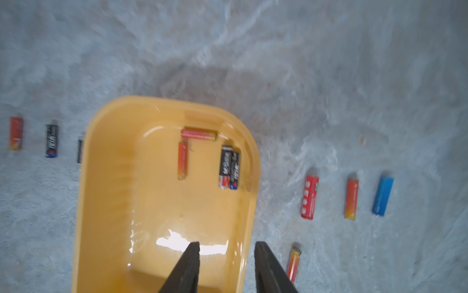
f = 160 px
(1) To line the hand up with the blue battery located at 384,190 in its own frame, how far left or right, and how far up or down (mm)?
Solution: To center the blue battery located at 384,190 on the tool axis, the gripper moves 177 millimetres to the right and 28 millimetres down.
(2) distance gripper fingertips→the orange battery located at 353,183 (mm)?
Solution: About 172 millimetres straight-line.
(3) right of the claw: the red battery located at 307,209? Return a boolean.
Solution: true
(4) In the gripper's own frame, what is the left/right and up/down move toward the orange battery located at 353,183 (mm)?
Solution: Move 144 millimetres to the right and 23 millimetres down.
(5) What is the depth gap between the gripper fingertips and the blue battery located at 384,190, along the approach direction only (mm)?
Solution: About 88 millimetres along the axis.
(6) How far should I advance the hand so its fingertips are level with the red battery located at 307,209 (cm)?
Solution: Around 8.3 centimetres forward.
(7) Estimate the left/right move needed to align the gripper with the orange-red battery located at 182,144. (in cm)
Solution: Around 5.6 centimetres to the left.
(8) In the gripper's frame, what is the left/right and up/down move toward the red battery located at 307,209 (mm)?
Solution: The sideways and vertical offset from the gripper's axis to the red battery located at 307,209 is 93 millimetres to the right and 49 millimetres down.
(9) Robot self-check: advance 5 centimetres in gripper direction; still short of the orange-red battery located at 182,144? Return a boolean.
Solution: true
